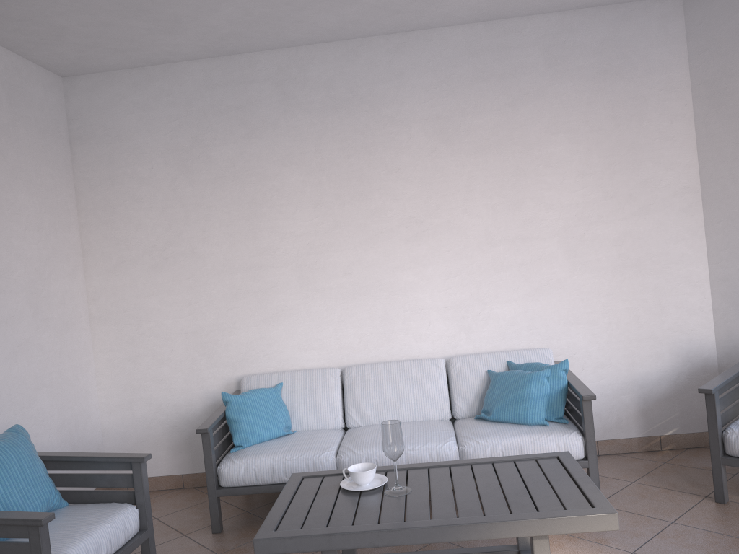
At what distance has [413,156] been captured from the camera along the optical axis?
423 cm

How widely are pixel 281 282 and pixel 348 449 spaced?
1.29 metres

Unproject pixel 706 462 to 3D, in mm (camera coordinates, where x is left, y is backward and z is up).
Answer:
(-2033, -3856, -1120)

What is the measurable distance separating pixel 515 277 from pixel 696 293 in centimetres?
115

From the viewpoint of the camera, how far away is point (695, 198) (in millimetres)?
4104

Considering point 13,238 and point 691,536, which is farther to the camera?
point 13,238

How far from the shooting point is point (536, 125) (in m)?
4.17

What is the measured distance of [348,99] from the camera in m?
4.25

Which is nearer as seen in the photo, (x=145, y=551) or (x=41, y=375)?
(x=145, y=551)

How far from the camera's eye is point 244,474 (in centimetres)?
353

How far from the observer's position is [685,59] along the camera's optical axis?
4.09m

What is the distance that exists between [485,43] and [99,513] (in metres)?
3.51

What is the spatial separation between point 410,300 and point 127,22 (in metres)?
2.38

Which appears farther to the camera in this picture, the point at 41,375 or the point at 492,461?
the point at 41,375

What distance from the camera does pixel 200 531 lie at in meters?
3.60

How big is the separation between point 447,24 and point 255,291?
2164 millimetres

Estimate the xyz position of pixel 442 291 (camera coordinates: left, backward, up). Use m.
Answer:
(-0.48, -4.24, -0.10)

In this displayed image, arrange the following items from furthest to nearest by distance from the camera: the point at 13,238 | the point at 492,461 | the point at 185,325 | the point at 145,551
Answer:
1. the point at 185,325
2. the point at 13,238
3. the point at 145,551
4. the point at 492,461

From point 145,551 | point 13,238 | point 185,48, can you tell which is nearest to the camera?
point 145,551

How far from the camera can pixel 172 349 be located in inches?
173

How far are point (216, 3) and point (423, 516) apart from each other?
9.26 ft

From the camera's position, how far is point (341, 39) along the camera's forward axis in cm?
423

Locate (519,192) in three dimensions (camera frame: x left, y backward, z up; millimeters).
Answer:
(-984, -4187, 550)
